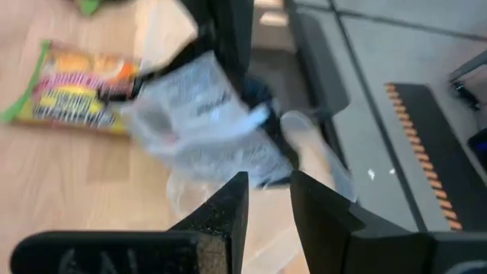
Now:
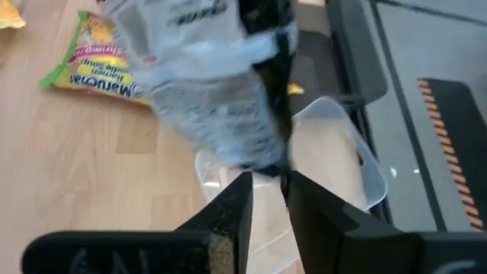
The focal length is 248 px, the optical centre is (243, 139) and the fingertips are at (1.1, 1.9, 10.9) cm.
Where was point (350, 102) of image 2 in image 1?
[318, 114]
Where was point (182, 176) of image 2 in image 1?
[156, 201]
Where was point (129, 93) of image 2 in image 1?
[97, 123]
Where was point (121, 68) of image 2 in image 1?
[87, 97]
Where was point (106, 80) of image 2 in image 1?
[72, 110]
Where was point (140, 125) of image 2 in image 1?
[111, 154]
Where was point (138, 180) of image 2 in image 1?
[112, 208]
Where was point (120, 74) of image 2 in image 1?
[87, 103]
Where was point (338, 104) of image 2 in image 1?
[305, 119]
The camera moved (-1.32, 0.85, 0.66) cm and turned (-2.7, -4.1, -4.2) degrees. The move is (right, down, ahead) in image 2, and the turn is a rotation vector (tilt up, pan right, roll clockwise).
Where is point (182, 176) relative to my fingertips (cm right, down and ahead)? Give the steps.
In image 1: (156, 201)
Lens distortion: small
Without the rotation = (156, 201) rotated by (2.7, 4.1, 4.2) degrees = (173, 182)
Shift in x = 173 - 182 = -9 px, too small to triangulate
Depth ~ 30.4 cm
Right of the camera = (x - centre x) * depth / focal length = (182 - 243) * 30.4 / 248 = -7.5 cm
Down from the camera = (y - centre y) * depth / focal length = (176 - 139) * 30.4 / 248 = 4.5 cm
Offset = (right, down, depth) - fingertips = (-7.5, 4.5, 30.4) - (1.1, 1.9, 10.9) = (-8.6, 2.6, 19.5) cm
Would closing now pinch that exact spot? no
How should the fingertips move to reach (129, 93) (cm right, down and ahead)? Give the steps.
In image 1: (97, 123)
Lens distortion: small
Without the rotation = (97, 123) rotated by (2.7, 4.1, 4.2) degrees = (121, 102)
Shift in y = 102 - 93 = 9 px, too small to triangulate
Depth ~ 29.6 cm
Right of the camera = (x - centre x) * depth / focal length = (129 - 243) * 29.6 / 248 = -13.6 cm
Down from the camera = (y - centre y) * depth / focal length = (93 - 139) * 29.6 / 248 = -5.5 cm
Offset = (right, down, depth) - fingertips = (-13.6, -5.5, 29.6) - (1.1, 1.9, 10.9) = (-14.7, -7.4, 18.7) cm
Would closing now pinch that exact spot? no
